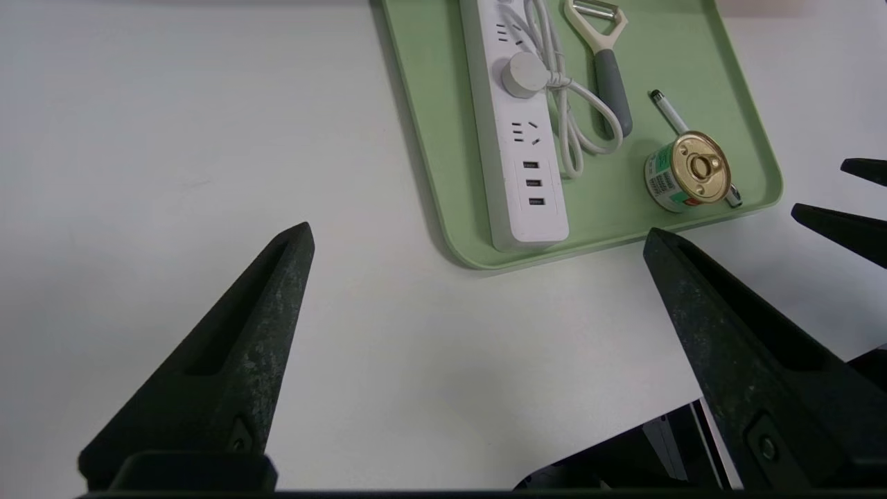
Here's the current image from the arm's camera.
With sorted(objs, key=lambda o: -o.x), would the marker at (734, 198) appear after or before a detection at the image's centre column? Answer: before
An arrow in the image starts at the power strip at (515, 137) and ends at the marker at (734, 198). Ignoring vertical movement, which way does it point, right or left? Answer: right
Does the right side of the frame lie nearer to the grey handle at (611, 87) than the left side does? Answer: yes
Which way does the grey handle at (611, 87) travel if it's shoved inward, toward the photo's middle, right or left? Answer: left
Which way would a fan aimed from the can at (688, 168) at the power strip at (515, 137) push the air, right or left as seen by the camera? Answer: left
